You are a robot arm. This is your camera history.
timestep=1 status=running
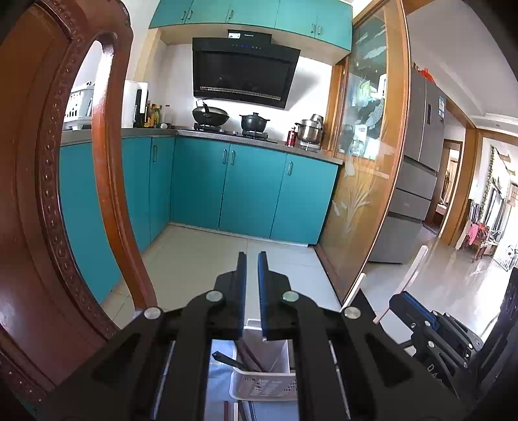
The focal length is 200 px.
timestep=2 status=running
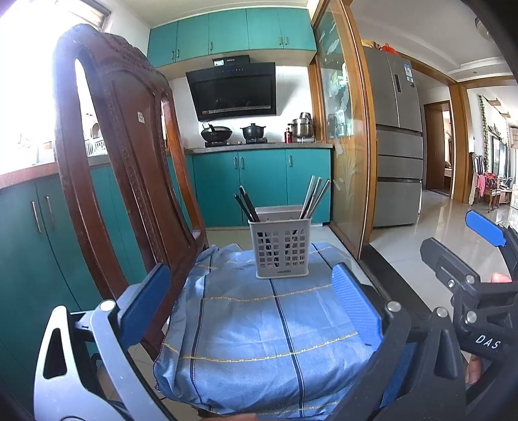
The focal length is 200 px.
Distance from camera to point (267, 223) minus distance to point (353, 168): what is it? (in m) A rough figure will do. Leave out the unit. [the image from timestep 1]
0.3
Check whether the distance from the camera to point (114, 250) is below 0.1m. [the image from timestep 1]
Nope
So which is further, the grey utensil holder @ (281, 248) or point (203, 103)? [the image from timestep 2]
point (203, 103)
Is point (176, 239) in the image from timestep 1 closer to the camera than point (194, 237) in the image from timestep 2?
Nope
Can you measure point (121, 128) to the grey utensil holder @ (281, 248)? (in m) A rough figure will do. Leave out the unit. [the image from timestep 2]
0.4
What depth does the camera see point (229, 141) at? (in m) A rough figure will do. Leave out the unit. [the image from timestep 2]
2.1
